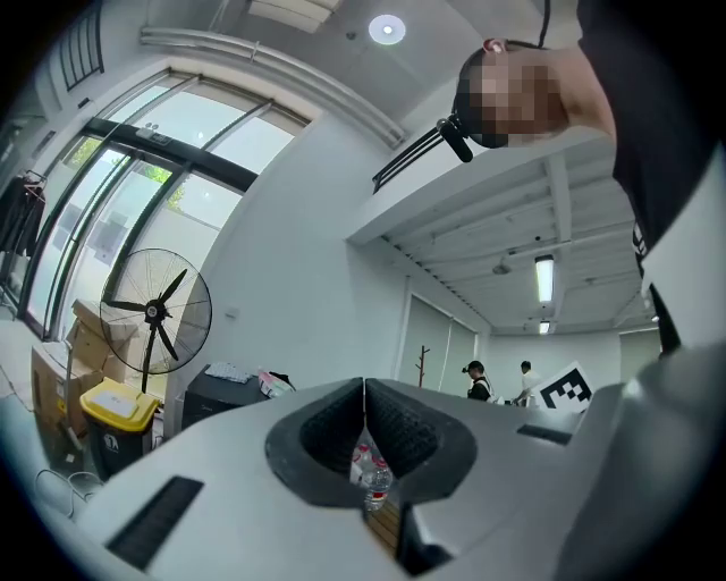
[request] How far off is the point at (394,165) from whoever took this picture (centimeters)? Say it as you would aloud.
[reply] Two hundred thirty-six centimetres
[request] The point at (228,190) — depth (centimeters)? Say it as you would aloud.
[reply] One hundred seventy-seven centimetres
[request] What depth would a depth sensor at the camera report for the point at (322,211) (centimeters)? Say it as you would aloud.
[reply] Two hundred eleven centimetres
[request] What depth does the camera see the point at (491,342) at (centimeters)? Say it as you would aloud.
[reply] Five hundred twenty-six centimetres
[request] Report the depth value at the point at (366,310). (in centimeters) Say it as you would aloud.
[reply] Two hundred thirty-four centimetres
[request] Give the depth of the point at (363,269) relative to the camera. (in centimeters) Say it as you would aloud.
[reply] Two hundred thirty-nine centimetres
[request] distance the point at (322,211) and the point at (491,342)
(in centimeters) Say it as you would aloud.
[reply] Six hundred seventy-four centimetres
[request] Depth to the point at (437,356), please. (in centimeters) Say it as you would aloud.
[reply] Three hundred forty centimetres
